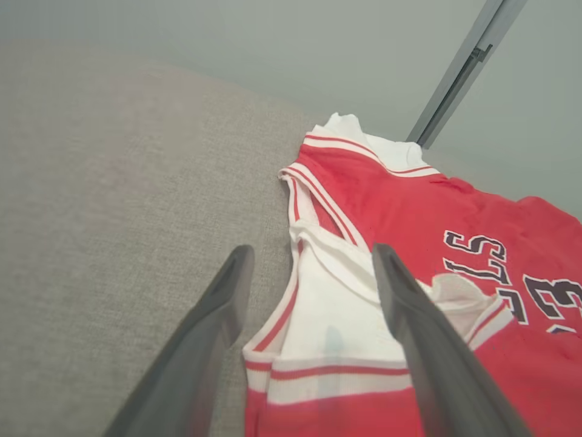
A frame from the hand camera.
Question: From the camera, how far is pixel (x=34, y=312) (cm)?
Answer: 13.3cm

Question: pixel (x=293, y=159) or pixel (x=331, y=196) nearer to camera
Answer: pixel (x=331, y=196)

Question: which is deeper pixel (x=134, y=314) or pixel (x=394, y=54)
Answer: pixel (x=394, y=54)

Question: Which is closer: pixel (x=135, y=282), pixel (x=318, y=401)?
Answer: pixel (x=318, y=401)

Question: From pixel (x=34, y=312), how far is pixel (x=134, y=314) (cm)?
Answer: 4.0cm

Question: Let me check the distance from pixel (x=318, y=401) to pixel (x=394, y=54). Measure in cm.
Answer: 64.6cm

